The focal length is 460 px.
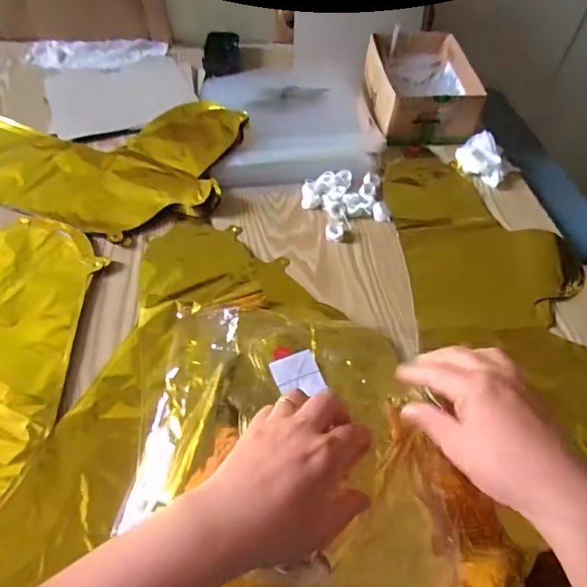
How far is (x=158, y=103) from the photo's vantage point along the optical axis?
0.69 metres

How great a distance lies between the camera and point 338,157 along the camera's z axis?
607 mm

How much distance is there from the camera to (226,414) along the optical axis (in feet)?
1.21

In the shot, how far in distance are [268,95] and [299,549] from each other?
1.982 feet

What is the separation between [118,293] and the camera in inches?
18.23

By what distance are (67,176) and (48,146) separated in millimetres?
61

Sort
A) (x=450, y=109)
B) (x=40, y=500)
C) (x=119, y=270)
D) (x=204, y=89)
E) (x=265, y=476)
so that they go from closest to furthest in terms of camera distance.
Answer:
(x=265, y=476) → (x=40, y=500) → (x=119, y=270) → (x=450, y=109) → (x=204, y=89)

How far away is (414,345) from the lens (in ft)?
1.41

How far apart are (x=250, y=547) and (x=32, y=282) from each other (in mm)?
350

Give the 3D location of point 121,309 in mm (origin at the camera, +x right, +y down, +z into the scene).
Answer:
(-169, 16, 452)

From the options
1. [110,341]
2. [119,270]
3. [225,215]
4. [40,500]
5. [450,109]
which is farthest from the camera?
[450,109]

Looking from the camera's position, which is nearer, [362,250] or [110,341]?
[110,341]

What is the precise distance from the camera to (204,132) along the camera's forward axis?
58.7 centimetres

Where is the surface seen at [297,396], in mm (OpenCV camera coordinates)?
(3, 75, 337)

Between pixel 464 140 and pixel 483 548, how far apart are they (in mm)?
503

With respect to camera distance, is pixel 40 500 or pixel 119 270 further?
pixel 119 270

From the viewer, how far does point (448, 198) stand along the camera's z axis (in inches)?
22.59

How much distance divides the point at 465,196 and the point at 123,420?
0.46 metres

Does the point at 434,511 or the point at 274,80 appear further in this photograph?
the point at 274,80

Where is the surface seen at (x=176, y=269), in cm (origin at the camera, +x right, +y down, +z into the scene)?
(-12.2, -2.5, 48.3)

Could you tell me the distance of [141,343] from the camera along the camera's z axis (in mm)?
423

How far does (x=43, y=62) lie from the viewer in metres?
0.75

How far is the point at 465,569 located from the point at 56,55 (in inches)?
35.26
